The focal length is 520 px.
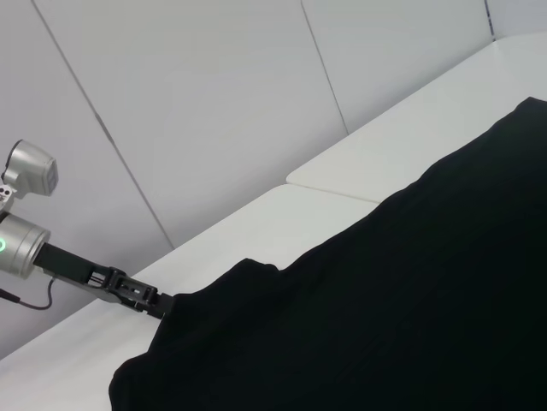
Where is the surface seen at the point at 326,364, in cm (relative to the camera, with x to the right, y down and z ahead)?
(3.9, 13.1, 43.1)

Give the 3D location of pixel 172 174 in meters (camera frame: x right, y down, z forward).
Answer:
(-0.171, -0.052, 0.830)

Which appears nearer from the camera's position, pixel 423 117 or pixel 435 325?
pixel 435 325

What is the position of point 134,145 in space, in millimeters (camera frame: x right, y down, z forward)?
(-221, -93, 795)

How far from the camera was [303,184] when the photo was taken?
2.666ft

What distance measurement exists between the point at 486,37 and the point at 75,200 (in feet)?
2.735

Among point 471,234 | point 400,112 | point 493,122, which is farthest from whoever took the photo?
point 400,112

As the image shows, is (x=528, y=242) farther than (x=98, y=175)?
No

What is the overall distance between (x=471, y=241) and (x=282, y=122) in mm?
470

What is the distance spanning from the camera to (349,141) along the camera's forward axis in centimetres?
89.7

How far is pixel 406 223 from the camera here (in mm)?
577

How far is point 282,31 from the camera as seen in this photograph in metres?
0.860

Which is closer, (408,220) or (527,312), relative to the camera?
(527,312)

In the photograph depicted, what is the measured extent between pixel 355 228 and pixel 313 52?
406 millimetres

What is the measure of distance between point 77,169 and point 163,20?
0.839 feet

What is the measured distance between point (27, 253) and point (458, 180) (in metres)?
0.482

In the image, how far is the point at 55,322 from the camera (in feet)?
2.545

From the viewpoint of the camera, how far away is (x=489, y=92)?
0.835 meters

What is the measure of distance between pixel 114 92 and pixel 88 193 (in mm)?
155

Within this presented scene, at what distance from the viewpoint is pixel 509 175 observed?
583 millimetres

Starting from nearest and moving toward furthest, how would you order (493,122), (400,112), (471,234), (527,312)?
(527,312)
(471,234)
(493,122)
(400,112)

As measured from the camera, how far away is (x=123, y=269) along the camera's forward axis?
0.820 meters

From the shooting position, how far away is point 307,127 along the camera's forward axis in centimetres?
92.3
